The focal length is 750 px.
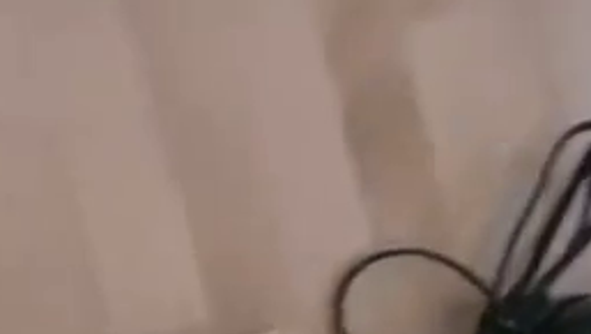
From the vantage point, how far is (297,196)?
1.182 feet

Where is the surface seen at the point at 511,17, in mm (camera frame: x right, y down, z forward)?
(113, -79, 437)

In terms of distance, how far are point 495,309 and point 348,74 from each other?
0.449ft

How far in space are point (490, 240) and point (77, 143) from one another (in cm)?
22.1

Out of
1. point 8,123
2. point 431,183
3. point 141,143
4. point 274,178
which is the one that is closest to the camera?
point 8,123

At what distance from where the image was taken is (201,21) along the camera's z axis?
1.156 feet

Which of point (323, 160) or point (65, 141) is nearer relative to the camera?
point (65, 141)

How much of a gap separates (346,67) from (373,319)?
12.4 cm

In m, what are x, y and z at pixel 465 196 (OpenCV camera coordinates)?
(0.086, 0.017, 0.405)

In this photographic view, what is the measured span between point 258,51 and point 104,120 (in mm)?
83

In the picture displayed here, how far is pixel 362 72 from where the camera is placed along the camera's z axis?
1.273 ft

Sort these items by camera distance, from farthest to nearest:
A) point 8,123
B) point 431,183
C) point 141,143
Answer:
point 431,183 > point 141,143 > point 8,123

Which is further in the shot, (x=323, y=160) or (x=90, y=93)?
(x=323, y=160)

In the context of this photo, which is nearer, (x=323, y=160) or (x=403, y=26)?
(x=323, y=160)

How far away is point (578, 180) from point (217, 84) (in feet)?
0.68

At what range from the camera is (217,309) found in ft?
1.09

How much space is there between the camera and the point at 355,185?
37.6 cm

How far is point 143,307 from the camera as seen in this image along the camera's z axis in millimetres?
317

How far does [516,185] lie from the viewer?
16.57 inches

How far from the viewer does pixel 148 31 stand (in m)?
0.34

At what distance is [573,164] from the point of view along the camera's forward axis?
441mm

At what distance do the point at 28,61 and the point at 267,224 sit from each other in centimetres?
13.0

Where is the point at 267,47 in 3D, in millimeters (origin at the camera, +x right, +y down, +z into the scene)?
(-15, -56, 366)
